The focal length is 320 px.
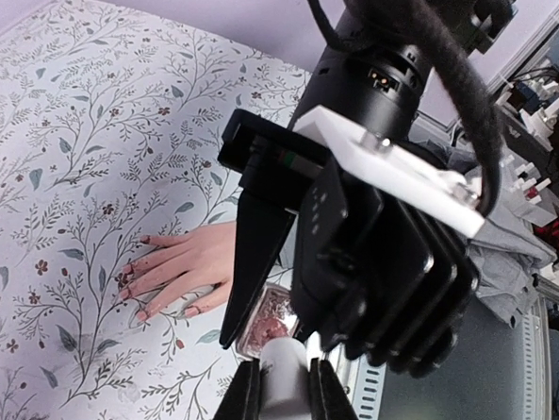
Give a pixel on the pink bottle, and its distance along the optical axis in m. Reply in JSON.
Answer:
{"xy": [268, 330], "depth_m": 0.136}

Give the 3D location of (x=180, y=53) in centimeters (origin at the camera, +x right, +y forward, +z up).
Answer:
(-18.2, 52.4, 28.7)

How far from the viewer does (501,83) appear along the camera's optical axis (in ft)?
1.77

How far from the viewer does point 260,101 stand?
0.52m

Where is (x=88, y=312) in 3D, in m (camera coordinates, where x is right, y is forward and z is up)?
(-0.197, 0.280, -0.105)

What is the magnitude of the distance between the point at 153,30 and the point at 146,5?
0.13 meters

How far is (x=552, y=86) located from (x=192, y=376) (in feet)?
4.28

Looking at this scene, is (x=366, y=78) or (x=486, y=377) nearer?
(x=366, y=78)

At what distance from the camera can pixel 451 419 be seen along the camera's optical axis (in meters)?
0.34

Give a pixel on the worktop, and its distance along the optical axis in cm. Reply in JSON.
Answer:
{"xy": [60, 130], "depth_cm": 36.9}

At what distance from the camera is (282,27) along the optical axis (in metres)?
0.59

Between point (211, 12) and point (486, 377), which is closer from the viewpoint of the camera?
point (486, 377)

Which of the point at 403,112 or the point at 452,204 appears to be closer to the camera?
the point at 452,204

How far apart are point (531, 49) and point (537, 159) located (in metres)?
0.74

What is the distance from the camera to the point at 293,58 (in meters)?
0.64

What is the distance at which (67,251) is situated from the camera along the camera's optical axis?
301 millimetres

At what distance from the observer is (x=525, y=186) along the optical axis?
0.63 meters

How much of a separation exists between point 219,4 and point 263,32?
11.5 centimetres

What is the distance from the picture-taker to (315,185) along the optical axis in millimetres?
79

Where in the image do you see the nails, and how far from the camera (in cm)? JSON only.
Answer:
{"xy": [125, 269], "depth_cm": 30.5}
